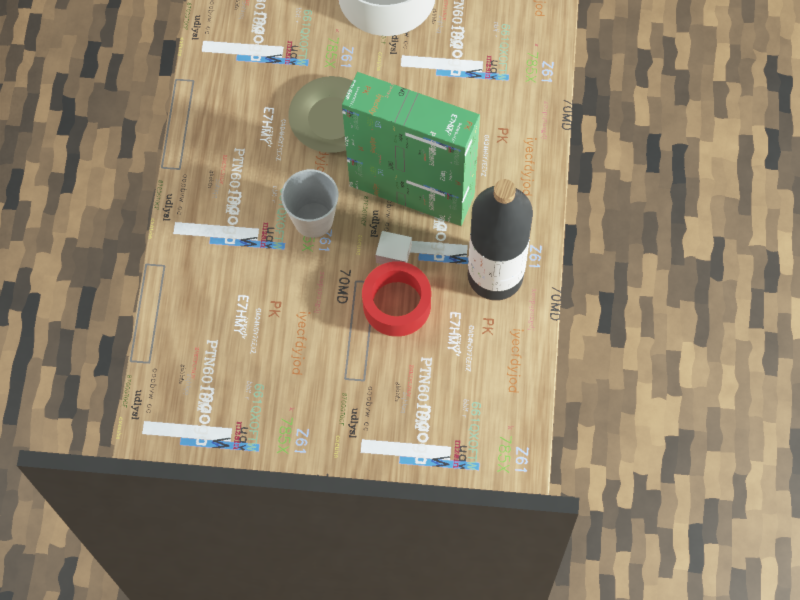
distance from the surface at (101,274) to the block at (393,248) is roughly 3.6 feet
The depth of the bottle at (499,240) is 7.6 feet.
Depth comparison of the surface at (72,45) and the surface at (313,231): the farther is the surface at (72,45).
